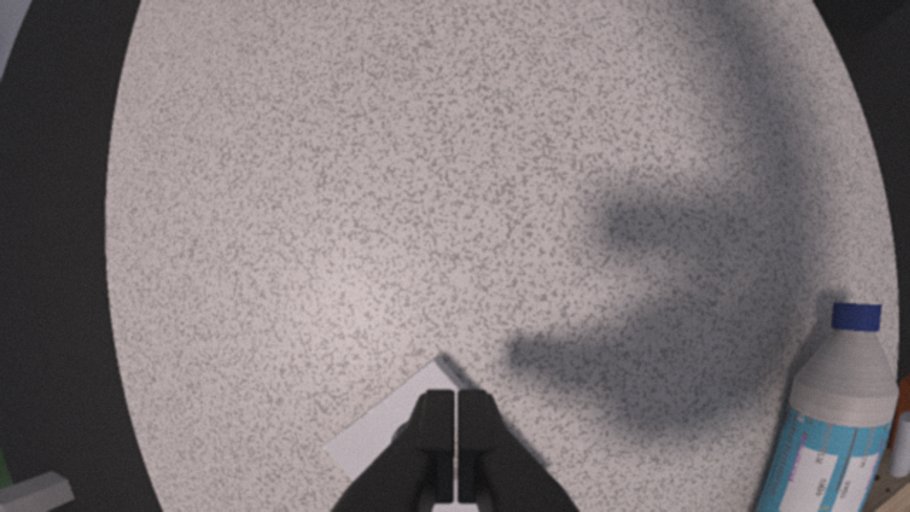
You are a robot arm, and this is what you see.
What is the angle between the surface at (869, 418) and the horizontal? 23 deg
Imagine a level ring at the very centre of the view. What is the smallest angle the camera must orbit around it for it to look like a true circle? 7 deg
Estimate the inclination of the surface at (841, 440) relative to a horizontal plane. 47 deg
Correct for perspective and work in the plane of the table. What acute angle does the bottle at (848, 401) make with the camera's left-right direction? 85 deg
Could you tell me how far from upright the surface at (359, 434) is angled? 90 deg
